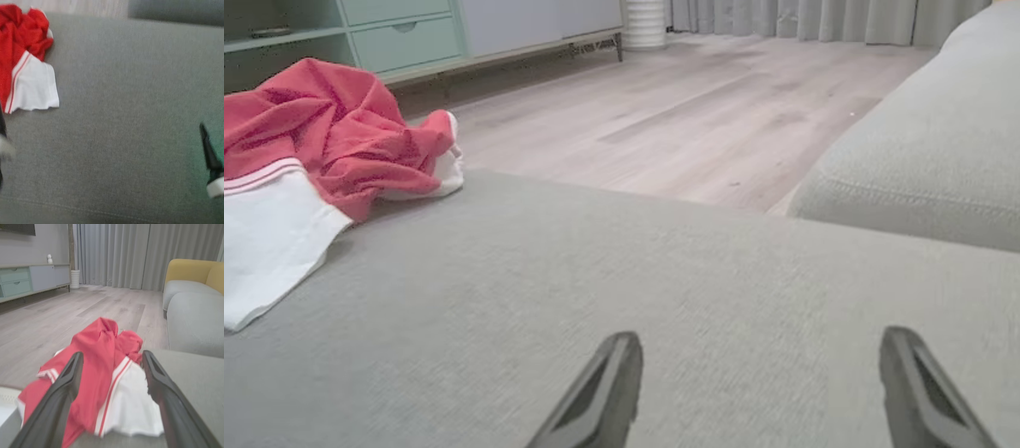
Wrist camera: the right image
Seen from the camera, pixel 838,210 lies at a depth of 590 mm.
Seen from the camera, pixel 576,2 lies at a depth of 3017 mm.
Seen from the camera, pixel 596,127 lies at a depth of 2163 mm.
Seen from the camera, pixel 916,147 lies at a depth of 598 mm.
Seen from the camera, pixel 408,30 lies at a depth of 2383 mm.
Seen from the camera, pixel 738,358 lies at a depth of 256 mm.
